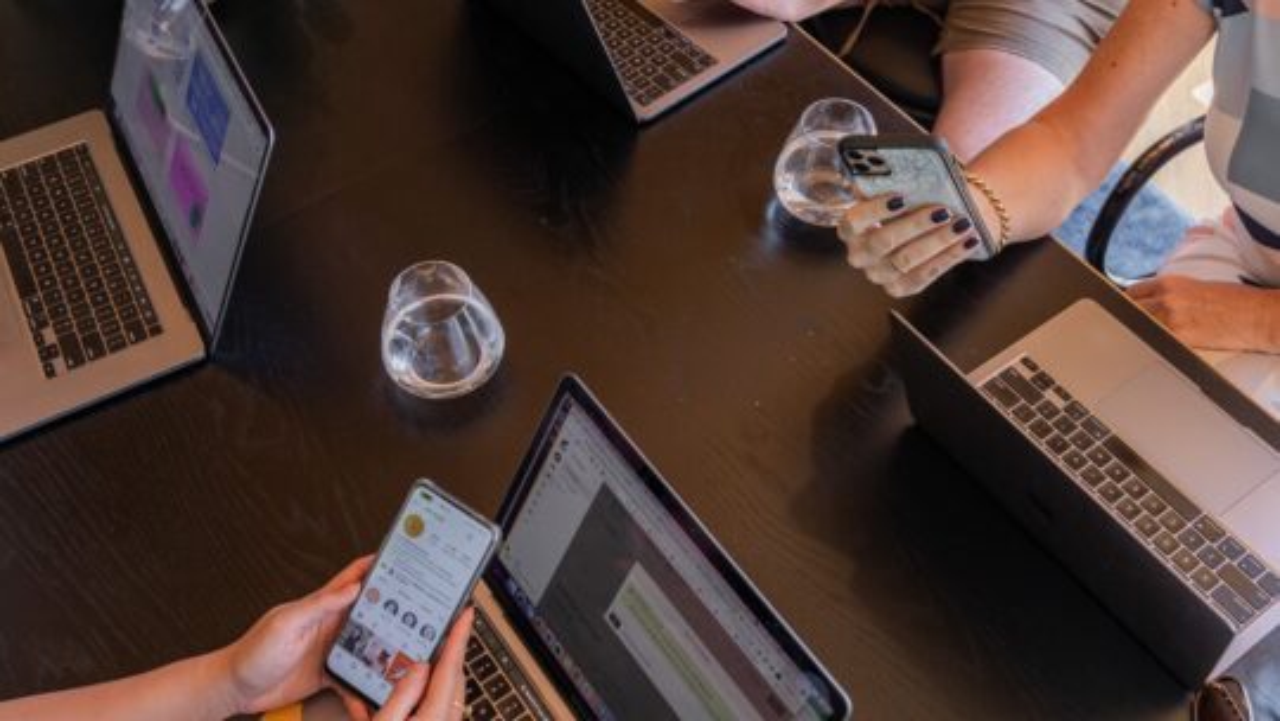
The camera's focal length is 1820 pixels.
The width across the smartphone at x=411, y=591 works out to 0.06 m.
A gripper closing on the clear drinking glass at x=439, y=333 needs an opening of about 0.09 m.
In the real world, the longest dimension of the smartphone at x=411, y=591 is about 0.14 m.
